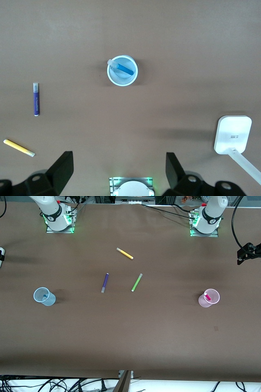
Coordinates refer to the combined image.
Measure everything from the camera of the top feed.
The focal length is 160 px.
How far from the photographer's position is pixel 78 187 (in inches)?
28.78

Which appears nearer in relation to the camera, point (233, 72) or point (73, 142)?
point (233, 72)

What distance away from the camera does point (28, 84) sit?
22.94 inches

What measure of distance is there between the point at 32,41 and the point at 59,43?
0.093 metres

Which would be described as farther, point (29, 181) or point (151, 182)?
point (151, 182)

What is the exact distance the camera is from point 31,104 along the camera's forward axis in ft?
1.991

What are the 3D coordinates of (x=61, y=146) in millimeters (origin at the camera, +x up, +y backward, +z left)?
(-202, -663, 296)

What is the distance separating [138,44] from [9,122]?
0.597m

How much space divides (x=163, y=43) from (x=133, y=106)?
0.808 feet

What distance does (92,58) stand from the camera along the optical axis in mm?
549

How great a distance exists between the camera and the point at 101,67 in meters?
0.557

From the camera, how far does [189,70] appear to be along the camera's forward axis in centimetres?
55.3

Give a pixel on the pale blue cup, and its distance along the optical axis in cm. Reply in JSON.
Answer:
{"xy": [122, 85], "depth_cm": 48.3}

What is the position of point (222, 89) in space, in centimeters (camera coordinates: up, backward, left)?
(3.3, -57.2, -33.2)

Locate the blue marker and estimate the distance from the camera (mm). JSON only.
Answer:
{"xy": [124, 68], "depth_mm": 507}

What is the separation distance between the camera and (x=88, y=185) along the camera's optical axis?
0.726 m

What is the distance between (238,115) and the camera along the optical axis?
0.598m

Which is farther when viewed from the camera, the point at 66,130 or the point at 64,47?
the point at 66,130

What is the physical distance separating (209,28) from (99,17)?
35.8cm
